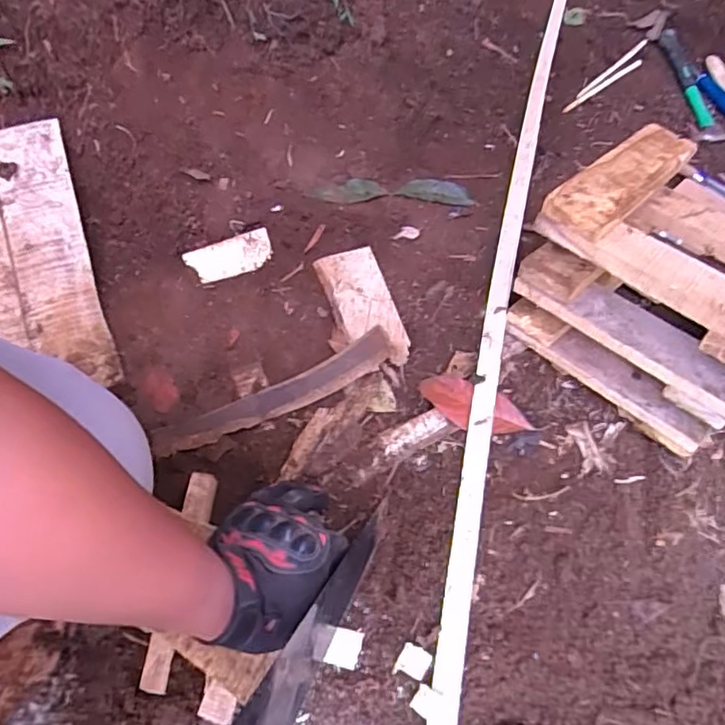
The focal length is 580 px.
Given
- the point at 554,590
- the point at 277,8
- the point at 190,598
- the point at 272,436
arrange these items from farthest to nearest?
1. the point at 277,8
2. the point at 272,436
3. the point at 554,590
4. the point at 190,598

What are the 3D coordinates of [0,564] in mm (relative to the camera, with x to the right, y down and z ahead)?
(-162, 90, 268)

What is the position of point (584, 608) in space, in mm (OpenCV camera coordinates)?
(208, 229, 554)

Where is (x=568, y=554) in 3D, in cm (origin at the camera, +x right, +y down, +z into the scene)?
(20.0, 18.6, 57.3)

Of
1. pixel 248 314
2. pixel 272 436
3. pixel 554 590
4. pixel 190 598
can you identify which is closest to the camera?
pixel 190 598

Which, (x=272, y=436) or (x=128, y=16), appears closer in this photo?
(x=272, y=436)

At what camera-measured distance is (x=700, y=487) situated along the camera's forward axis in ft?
2.014

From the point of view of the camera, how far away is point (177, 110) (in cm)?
79.4

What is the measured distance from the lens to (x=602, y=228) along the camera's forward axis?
52.6 centimetres

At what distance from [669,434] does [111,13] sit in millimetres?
862

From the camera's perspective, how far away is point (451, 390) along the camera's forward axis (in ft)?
2.159

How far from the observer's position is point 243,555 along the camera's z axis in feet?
1.471

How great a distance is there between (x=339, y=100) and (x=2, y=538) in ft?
2.446

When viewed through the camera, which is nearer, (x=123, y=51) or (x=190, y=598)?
(x=190, y=598)

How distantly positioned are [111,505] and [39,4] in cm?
74.8

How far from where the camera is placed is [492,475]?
2.016 ft

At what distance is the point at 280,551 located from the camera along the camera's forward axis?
17.61 inches

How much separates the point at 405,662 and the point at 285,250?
0.484 m

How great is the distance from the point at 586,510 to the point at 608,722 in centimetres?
18.0

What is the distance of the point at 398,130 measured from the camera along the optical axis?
2.699ft

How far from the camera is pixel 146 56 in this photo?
2.567 ft

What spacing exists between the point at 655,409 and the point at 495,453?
17.1cm
